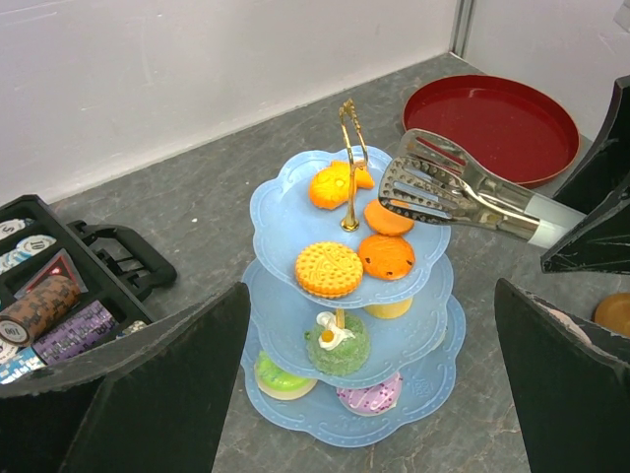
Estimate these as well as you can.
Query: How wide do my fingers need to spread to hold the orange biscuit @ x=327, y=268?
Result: 0.047 meters.
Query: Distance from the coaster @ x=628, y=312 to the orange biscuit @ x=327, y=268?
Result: 0.419 meters.
